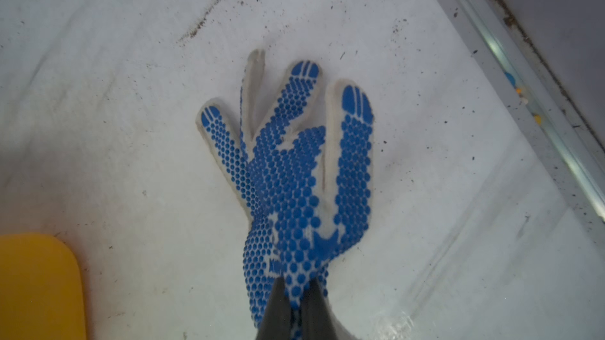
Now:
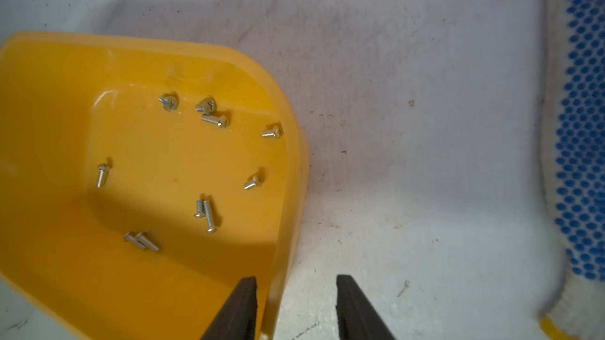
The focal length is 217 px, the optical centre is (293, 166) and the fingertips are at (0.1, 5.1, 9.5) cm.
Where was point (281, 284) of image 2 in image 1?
out of view
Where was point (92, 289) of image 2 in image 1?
out of view
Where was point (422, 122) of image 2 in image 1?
[156, 203]
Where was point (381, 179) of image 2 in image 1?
[142, 258]
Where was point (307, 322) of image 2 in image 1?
out of view
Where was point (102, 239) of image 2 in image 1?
out of view
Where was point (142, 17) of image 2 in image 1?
out of view
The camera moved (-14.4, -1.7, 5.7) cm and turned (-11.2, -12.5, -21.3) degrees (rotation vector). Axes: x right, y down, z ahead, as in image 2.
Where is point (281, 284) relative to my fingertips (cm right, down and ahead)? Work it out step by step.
Same point in image 1: out of view, so can't triangulate
Estimated depth ≈ 8.5 cm
Right of the camera ≈ -0.5 cm
Down from the camera ≈ 4.3 cm
Offset = (right, down, depth) - fingertips = (-0.5, 4.3, 8.5) - (0.1, 5.1, 9.5) = (-0.6, -0.8, -1.0) cm
Is that point where the fingertips would close? maybe
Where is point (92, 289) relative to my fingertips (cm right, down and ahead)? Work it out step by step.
Same point in image 1: out of view, so can't triangulate
Estimated depth ≈ 15.2 cm
Right of the camera ≈ -14.2 cm
Down from the camera ≈ 8.1 cm
Offset = (right, down, depth) - fingertips = (-14.2, 8.1, 15.2) - (0.1, 5.1, 9.5) = (-14.3, 3.0, 5.7) cm
Is that point where the fingertips would close? no
